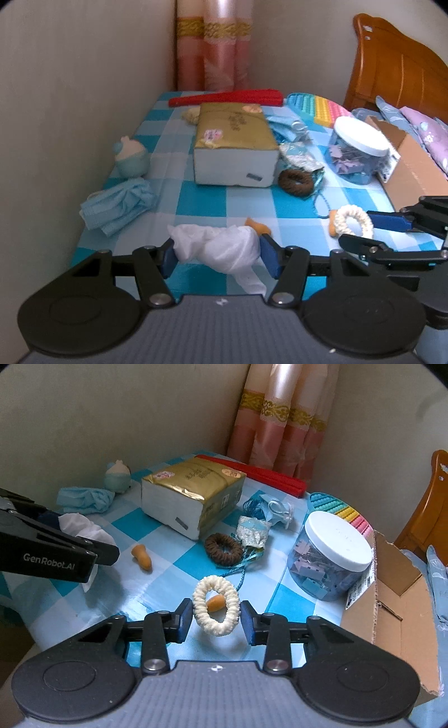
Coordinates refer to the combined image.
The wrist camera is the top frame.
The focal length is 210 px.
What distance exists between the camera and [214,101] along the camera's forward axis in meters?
0.447

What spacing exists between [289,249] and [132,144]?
21.9cm

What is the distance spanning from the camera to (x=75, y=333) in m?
0.036

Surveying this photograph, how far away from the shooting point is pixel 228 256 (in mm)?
131

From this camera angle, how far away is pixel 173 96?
48.8 centimetres

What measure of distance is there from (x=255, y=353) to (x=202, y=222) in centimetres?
18.3

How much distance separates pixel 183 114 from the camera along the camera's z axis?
38.8 centimetres

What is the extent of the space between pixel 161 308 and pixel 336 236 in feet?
0.699

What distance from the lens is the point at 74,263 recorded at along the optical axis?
164mm

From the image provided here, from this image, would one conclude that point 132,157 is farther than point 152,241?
Yes

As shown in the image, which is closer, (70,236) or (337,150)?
(70,236)

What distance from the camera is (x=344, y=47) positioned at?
86.9 centimetres

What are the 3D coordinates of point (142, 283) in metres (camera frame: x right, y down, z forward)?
(-0.029, 0.035, 0.068)

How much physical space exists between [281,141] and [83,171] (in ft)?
1.014

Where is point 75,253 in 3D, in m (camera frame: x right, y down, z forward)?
(-0.156, 0.069, 0.174)

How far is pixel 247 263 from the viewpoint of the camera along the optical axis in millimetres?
131

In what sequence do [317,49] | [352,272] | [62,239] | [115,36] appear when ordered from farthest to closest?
[317,49] > [115,36] > [62,239] > [352,272]
